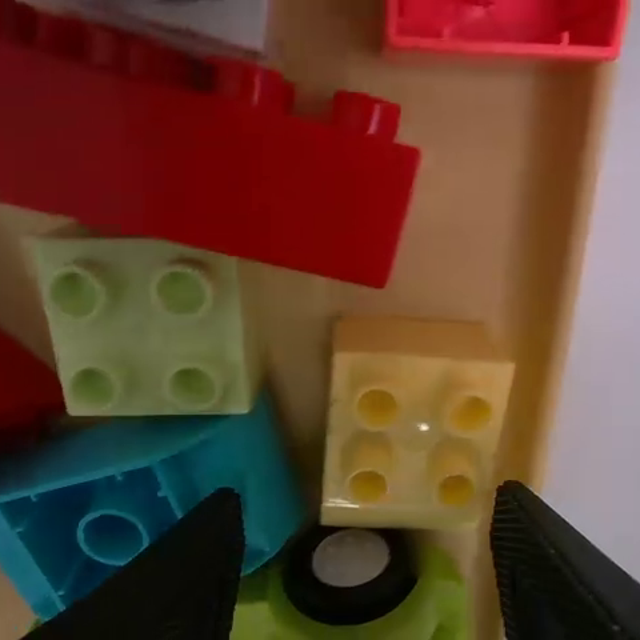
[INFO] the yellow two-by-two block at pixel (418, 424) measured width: 3.2 cm
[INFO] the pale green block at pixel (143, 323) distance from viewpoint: 8.5 cm
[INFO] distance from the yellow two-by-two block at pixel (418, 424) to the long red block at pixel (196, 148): 5.9 cm
